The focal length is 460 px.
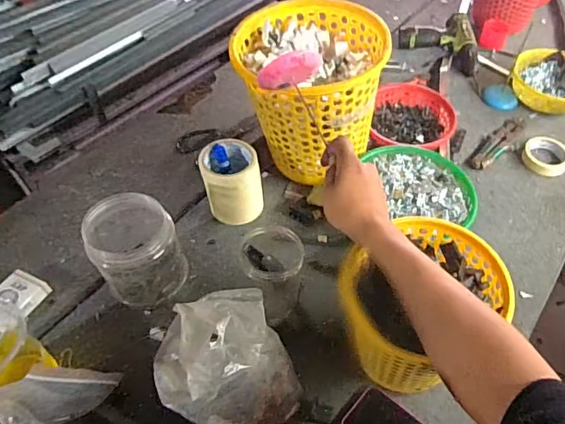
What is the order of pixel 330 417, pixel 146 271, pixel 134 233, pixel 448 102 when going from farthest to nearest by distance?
pixel 448 102 > pixel 134 233 > pixel 146 271 > pixel 330 417

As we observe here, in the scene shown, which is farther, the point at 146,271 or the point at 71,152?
the point at 71,152

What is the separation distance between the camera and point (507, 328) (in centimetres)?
41.5

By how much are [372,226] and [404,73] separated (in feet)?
2.400

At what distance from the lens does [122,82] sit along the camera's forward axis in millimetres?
1756

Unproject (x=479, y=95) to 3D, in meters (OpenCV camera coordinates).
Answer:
(0.473, -0.277, 1.084)

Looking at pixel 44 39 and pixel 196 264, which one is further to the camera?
pixel 44 39

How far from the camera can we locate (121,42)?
1.736m

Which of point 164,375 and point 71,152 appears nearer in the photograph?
point 164,375

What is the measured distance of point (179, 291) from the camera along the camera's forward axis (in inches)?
29.10

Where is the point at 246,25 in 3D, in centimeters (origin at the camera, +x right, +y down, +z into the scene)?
(-5.3, -30.1, 81.3)

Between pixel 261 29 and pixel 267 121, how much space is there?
0.511 ft

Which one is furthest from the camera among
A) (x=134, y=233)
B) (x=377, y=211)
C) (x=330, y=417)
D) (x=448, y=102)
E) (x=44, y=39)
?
(x=44, y=39)

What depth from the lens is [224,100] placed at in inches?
42.09

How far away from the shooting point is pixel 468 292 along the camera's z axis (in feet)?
1.458

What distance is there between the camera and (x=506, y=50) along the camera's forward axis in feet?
3.871

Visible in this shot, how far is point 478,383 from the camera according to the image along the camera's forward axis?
41.2cm

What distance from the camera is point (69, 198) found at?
90.0 centimetres

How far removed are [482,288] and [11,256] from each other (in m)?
0.730

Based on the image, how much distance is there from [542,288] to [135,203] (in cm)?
66.3

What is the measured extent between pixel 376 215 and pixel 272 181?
392mm

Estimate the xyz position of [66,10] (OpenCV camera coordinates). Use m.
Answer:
(-0.683, -0.644, 1.694)

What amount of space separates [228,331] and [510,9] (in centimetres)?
108.9
